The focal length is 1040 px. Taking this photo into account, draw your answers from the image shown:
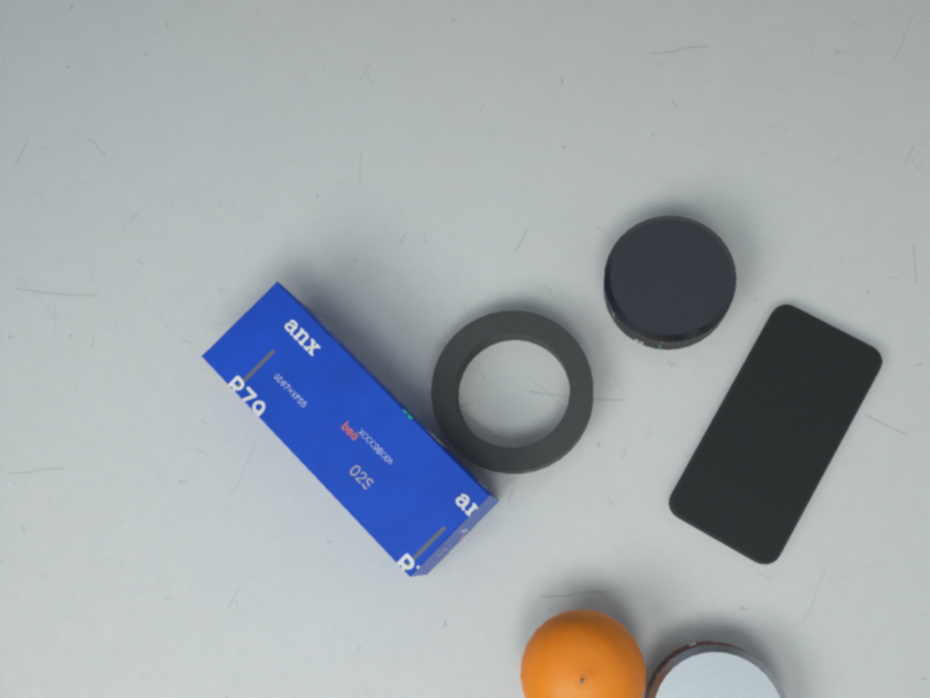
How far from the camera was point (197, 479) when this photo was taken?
720 millimetres

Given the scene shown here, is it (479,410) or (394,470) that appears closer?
(394,470)

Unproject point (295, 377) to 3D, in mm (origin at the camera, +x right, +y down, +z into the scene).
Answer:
(-106, 18, 653)

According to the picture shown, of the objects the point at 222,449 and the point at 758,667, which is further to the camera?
the point at 222,449

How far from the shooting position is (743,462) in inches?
26.39

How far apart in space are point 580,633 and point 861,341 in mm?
265

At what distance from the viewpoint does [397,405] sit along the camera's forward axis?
0.642 m

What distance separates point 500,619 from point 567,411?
0.143 meters

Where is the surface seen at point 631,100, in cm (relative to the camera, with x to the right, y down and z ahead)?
(11.8, -17.6, 73.5)

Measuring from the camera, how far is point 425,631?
0.682m

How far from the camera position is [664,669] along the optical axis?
63.0cm

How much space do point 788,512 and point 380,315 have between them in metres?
0.301

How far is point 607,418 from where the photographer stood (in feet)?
2.278

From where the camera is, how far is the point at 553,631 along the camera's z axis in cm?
61.7

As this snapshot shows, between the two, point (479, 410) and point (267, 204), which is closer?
point (479, 410)

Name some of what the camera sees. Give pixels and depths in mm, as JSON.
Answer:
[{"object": "can", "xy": [668, 282], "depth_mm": 671}]

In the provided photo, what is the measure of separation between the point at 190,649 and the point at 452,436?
0.751 ft

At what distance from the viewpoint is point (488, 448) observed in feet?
2.218
